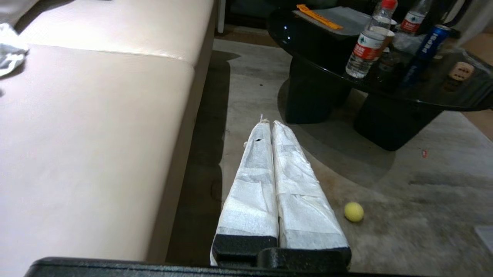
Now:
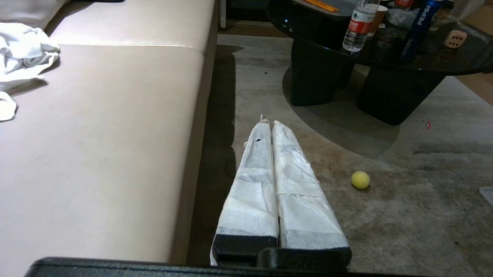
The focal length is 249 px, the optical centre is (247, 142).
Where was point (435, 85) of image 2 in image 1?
[436, 115]
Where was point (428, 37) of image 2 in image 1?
[432, 65]
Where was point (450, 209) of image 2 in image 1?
[445, 249]
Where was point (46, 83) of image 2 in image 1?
[2, 93]
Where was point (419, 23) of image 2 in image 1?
[424, 50]
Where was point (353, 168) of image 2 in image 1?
[346, 197]
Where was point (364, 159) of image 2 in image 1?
[358, 188]
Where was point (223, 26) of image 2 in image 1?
[221, 31]
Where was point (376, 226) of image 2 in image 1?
[367, 266]
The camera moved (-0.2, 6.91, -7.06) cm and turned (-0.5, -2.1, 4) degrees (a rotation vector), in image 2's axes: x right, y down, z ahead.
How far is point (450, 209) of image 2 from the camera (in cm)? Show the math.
Same point in image 1: (445, 249)
Lens distortion: small
With the camera's turn undone = (445, 249) rotated by (0.5, 2.1, -4) degrees = (467, 235)
Parallax in y = 235 - 209 = 26 px
Pixels from centre = 235 - 142 = 93 px
Depth = (focal length · move down - pixels from centre · move ahead) / parallax = (249 · 6.91 - 93 · (-7.06)) / 26 = (1720.59 - (-656.58)) / 26 = 2377.17 / 26 = 91.4 cm
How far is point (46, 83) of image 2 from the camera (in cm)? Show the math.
Same point in image 1: (2, 93)
Lens distortion: small
With the camera's turn undone = (2, 93) rotated by (0.5, 2.1, -4) degrees = (16, 109)
Parallax in x = 16 - 46 = -30 px
Pixels from centre = 16 - 247 = -231 px
Depth = (focal length · move right - pixels from centre · move ahead) / parallax = (249 · (-0.2) - (-231) · (-7.06)) / (-30) = (-49.8 - 1630.86) / (-30) = -1680.66 / (-30) = 56.0 cm
